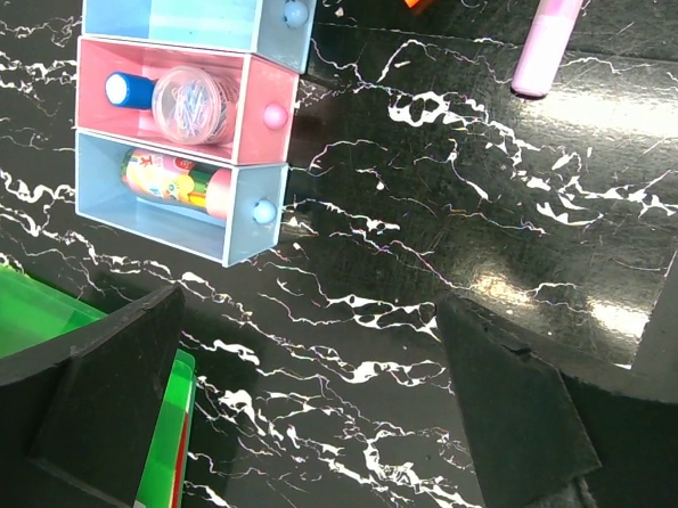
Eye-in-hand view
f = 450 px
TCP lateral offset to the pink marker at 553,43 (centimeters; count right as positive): 14.8
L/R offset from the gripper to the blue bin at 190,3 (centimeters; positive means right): -10.9
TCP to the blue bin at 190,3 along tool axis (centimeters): 32.5
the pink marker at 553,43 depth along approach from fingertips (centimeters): 18.6
